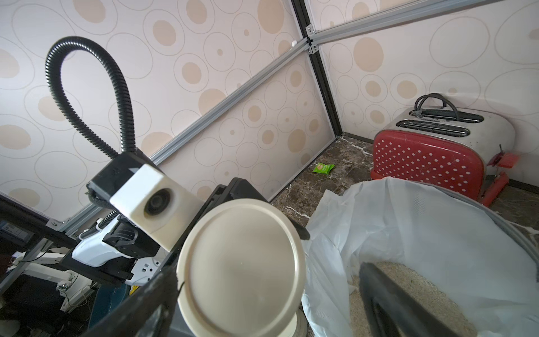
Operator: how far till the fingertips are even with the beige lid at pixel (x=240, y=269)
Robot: roughly 1.9 cm
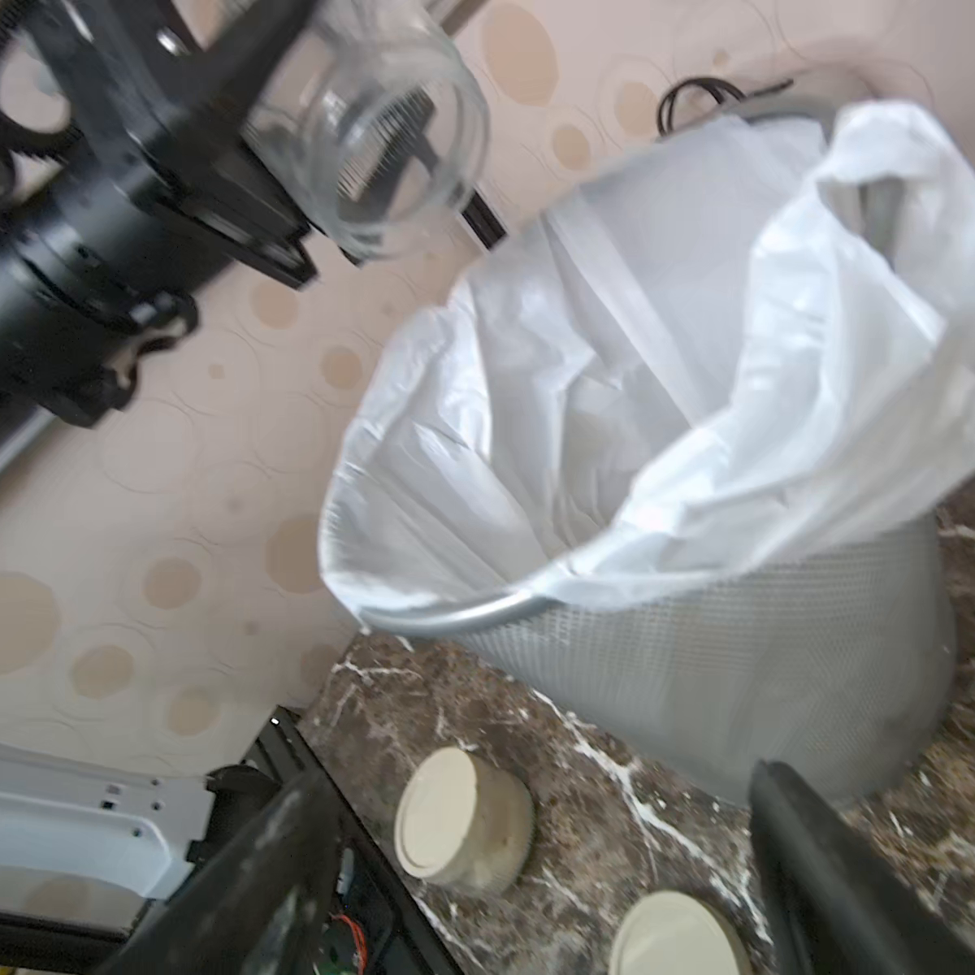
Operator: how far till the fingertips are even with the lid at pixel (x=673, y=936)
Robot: roughly 10.8 cm
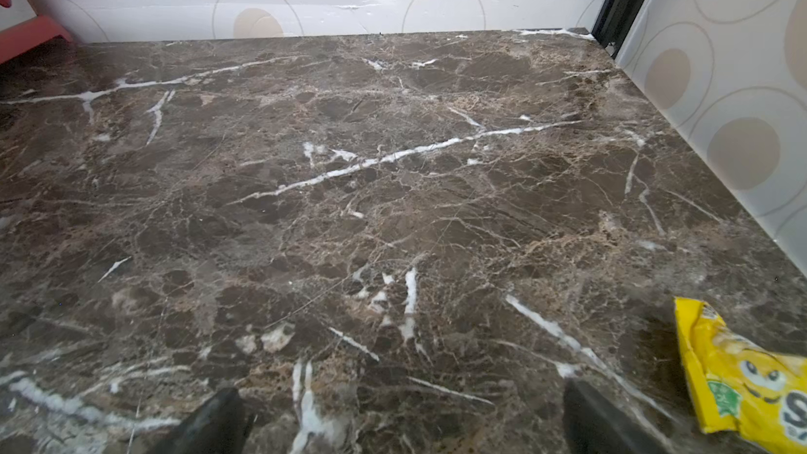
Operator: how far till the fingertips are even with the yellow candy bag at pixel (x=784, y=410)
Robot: roughly 2.3 cm
